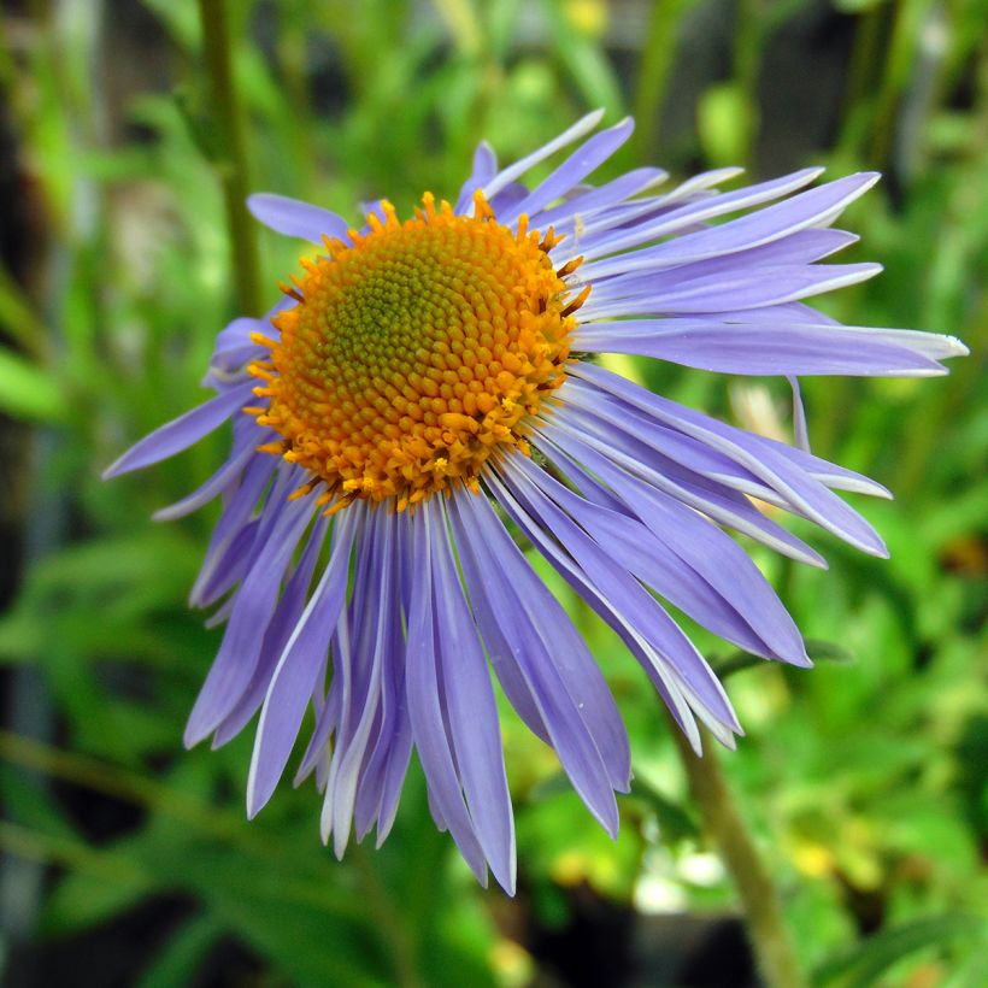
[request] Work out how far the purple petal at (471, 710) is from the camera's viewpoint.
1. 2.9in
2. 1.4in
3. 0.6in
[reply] 1.
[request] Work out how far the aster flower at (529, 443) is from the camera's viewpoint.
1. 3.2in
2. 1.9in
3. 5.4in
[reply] 1.
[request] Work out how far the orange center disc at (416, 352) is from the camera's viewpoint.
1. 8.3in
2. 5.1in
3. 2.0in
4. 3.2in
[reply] 4.
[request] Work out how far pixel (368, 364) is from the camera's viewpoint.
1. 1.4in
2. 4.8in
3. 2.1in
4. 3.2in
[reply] 4.
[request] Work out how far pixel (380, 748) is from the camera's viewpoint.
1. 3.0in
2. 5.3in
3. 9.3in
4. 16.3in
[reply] 1.
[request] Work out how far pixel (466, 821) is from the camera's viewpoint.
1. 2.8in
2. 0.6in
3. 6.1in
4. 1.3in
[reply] 1.
